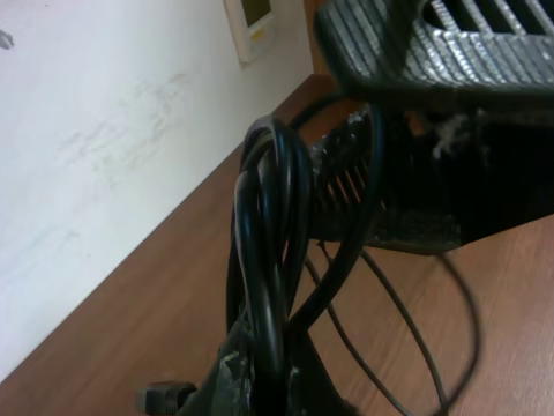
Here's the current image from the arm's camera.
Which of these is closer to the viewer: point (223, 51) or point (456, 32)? point (456, 32)
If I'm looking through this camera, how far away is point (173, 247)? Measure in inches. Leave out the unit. 23
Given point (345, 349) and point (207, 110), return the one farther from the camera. point (207, 110)
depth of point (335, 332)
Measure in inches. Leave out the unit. 17
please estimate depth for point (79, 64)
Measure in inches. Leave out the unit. 18
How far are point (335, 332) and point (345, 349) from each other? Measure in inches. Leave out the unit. 1
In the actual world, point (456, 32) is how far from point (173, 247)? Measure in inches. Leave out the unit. 23
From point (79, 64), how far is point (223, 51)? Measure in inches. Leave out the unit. 10
